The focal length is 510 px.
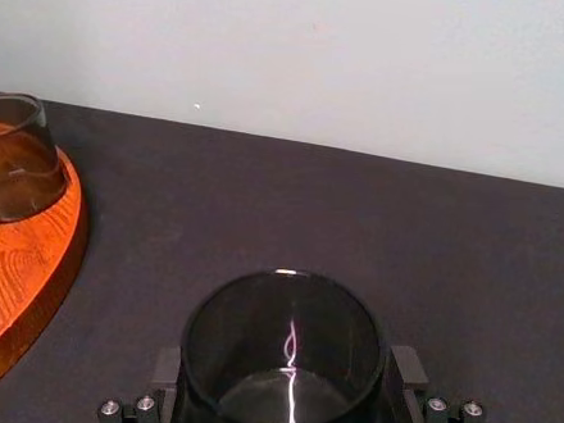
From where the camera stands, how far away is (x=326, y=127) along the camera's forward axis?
0.384 metres

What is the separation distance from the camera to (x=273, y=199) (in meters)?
0.327

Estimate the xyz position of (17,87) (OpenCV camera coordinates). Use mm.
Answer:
(-264, -123, 493)

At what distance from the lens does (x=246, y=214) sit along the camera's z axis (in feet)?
1.032

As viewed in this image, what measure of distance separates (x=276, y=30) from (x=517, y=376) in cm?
26.6

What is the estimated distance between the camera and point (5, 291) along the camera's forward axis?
0.259 metres

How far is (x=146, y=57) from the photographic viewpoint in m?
0.414

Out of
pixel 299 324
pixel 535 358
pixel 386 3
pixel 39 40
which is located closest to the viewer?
pixel 299 324

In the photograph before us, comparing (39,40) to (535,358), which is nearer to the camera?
(535,358)

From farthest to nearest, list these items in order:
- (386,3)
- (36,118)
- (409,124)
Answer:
(409,124) → (386,3) → (36,118)

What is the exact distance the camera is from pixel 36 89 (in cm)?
48.4

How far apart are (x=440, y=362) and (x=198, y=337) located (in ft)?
0.365

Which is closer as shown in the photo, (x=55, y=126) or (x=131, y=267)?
(x=131, y=267)

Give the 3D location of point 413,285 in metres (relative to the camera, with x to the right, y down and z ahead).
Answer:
(0.067, 0.038, 0.261)

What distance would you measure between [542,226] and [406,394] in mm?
186

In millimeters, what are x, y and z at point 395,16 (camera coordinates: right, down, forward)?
(72, -125, 323)

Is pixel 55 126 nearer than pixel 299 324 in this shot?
No

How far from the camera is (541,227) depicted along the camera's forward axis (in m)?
0.296

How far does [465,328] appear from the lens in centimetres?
23.7

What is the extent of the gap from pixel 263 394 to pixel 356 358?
0.040 meters

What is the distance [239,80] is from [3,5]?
238 millimetres

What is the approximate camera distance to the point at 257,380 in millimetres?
199

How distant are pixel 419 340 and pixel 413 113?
0.177m
